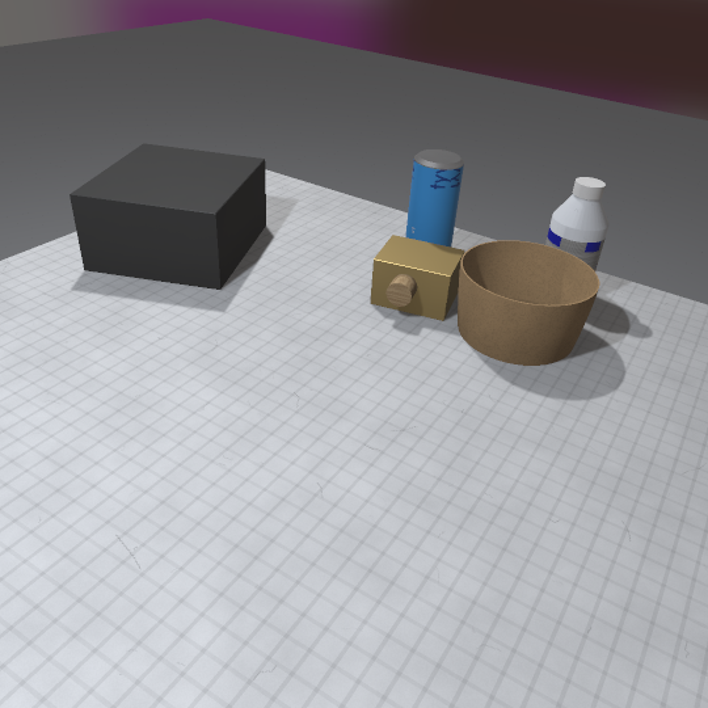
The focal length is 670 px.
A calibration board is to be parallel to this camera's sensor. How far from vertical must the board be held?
around 35 degrees

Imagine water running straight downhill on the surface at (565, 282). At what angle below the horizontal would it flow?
around 84 degrees

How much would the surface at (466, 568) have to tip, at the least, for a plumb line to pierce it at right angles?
around 0 degrees

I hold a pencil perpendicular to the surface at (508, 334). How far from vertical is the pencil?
around 83 degrees

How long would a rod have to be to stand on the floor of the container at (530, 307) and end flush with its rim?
around 63 mm

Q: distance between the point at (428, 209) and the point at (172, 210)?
around 262 mm

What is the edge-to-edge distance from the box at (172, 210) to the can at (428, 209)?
around 181 mm

